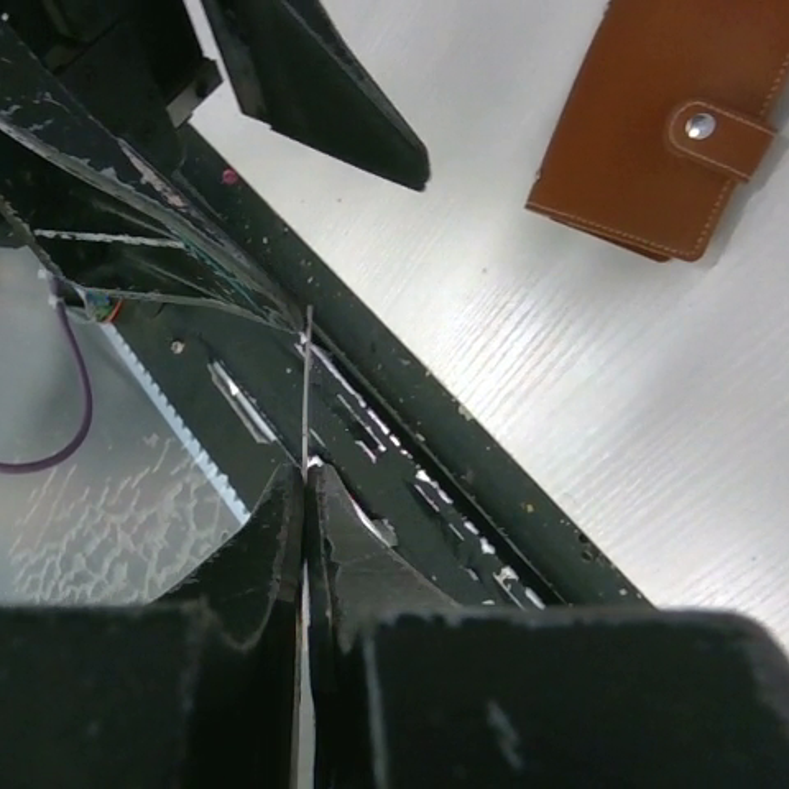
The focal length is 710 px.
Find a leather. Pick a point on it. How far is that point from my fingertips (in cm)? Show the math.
Where the fingertips would meet: at (304, 477), depth ≈ 15.0 cm
Leather: at (691, 58), depth ≈ 28.1 cm
Forward = object depth − fingertip depth = 28.1 − 15.0 = 13.1 cm
Right of the fingertips ≈ 15.3 cm
Down from the fingertips ≈ -15.2 cm
Straight-line distance = √(forward² + right² + down²) = √(13.1² + 15.3² + (-15.2)²) = 25.2 cm
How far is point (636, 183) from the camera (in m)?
0.296
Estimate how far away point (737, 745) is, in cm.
3.0
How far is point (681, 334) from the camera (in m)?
0.303
